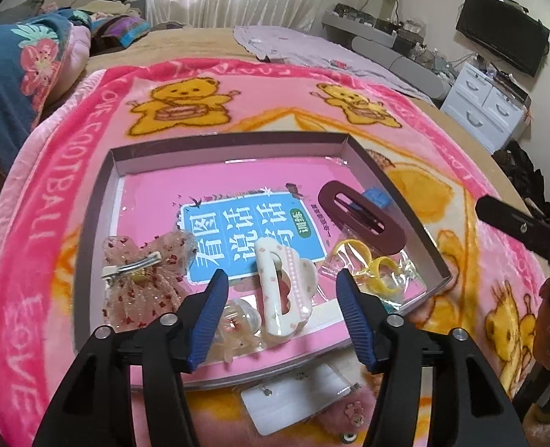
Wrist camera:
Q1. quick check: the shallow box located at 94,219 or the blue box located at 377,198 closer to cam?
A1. The shallow box is in front.

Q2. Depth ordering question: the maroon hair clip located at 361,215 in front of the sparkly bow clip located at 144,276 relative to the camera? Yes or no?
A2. No.

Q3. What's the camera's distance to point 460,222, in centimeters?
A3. About 28.6 centimeters from the camera.

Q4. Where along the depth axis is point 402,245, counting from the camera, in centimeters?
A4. 19.6 centimeters from the camera.

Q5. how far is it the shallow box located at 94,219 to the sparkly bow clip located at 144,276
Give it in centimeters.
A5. I'd say 8.3 centimeters.

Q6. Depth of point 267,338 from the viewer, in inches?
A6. Around 5.3 inches.

